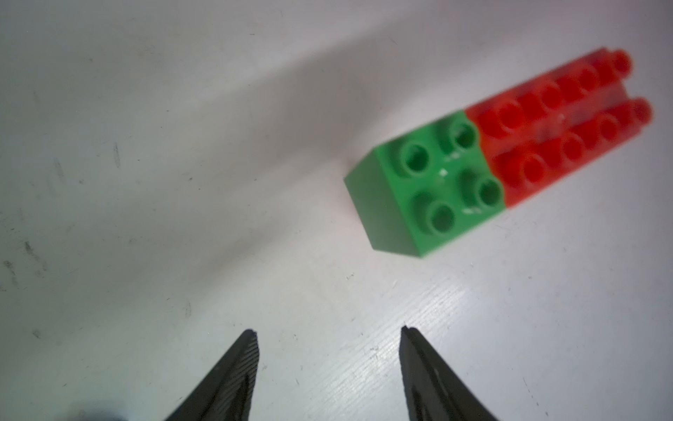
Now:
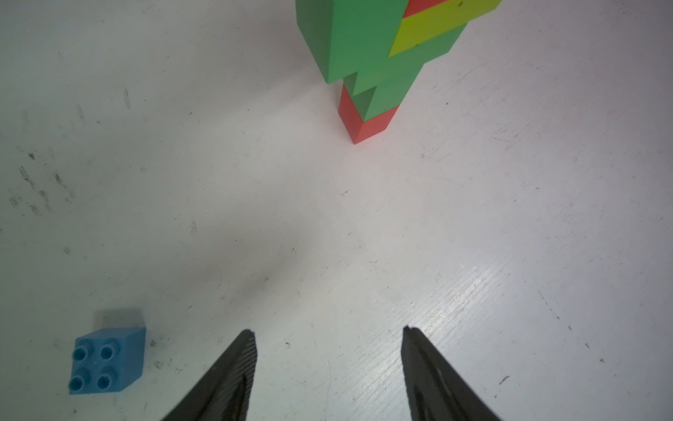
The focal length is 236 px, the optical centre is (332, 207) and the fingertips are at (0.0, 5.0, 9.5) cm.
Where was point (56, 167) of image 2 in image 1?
[27, 234]
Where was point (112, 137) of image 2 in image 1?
[97, 201]
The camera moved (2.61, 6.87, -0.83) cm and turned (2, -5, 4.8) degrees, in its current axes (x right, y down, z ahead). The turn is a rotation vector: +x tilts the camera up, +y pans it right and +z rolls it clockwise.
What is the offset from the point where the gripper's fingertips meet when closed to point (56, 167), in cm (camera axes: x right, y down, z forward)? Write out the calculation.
Same point in image 1: (27, 234)
Lens distortion: small
Without the rotation = (27, 234) rotated by (-2, 5, -4.8) degrees = (78, 262)
Parallax in y = 262 − 167 = 95 px
Pixels from centre = 262 − 207 = 55 px
Depth = (focal length × move down − pixels from centre × move ahead) ÷ parallax = (236 × 6.87 − 55 × (-0.83)) ÷ 95 = (1621.32 − (-45.65)) ÷ 95 = 1666.97 ÷ 95 = 17.5 cm
Right of the camera ≈ -20.5 cm
Down from the camera ≈ -2.8 cm
From the fingertips = (right, down, depth) − fingertips = (-20.5, -2.8, 17.5) − (0.0, 5.0, 9.5) = (-20.5, -7.8, 8.0) cm
Between the fingers? no
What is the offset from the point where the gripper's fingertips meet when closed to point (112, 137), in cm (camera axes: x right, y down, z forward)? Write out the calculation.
Same point in image 1: (97, 201)
Lens distortion: small
Without the rotation = (97, 201) rotated by (-2, 5, -4.8) degrees = (135, 227)
Parallax in y = 227 − 137 = 90 px
Pixels from centre = 227 − 207 = 20 px
Depth = (focal length × move down − pixels from centre × move ahead) ÷ parallax = (236 × 6.87 − 20 × (-0.83)) ÷ 90 = (1621.32 − (-16.6)) ÷ 90 = 1637.92 ÷ 90 = 18.2 cm
Right of the camera ≈ -17.0 cm
Down from the camera ≈ -5.1 cm
From the fingertips = (right, down, depth) − fingertips = (-17.0, -5.1, 18.2) − (0.0, 5.0, 9.5) = (-17.0, -10.1, 8.7) cm
Between the fingers? no
